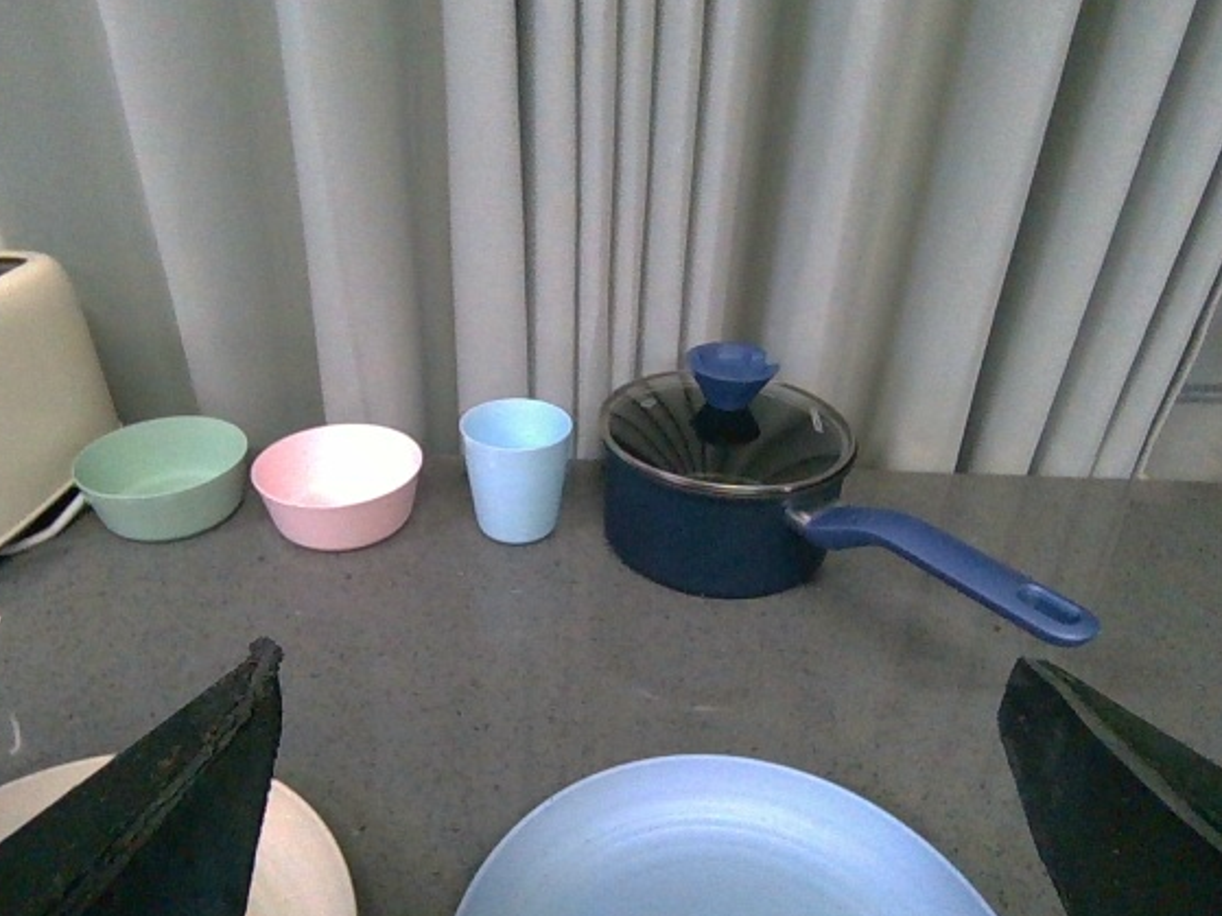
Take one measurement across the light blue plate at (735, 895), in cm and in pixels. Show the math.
Actual span ≈ 20.1 cm
Edge pixels: (475, 877), (965, 877)
Span in the image = 965 - 475 = 490 px
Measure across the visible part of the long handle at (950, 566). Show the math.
Actual span ≈ 16.0 cm
Edge pixels: (814, 509), (1099, 628)
Span in the image = √((1099 - 814)² + (628 - 509)²) = 309 px
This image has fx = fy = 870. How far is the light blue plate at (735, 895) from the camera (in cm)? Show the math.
Distance from the camera = focal length × actual span / span in the image = 870 × 20.1 / 490 = 35.7 cm
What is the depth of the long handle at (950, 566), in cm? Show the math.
Distance from the camera = focal length × actual span / span in the image = 870 × 16.0 / 309 = 45.0 cm
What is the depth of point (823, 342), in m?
0.640
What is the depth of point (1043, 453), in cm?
68.9
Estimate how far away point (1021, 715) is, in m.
0.097
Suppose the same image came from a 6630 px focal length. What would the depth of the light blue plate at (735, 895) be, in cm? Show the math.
Distance from the camera = focal length × actual span / span in the image = 6630 × 20.1 / 490 = 272.0 cm
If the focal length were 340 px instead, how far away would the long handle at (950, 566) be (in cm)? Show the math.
Distance from the camera = focal length × actual span / span in the image = 340 × 16.0 / 309 = 17.6 cm
